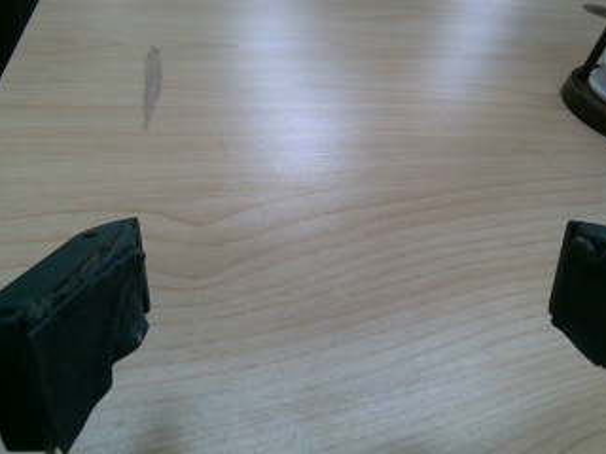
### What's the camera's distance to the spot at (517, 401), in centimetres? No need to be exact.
12 cm

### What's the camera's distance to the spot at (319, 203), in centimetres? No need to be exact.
17 cm

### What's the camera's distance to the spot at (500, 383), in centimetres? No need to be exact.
13 cm

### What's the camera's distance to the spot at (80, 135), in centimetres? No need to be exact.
19 cm

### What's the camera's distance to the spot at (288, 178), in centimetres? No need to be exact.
18 cm

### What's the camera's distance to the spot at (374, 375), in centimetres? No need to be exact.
12 cm

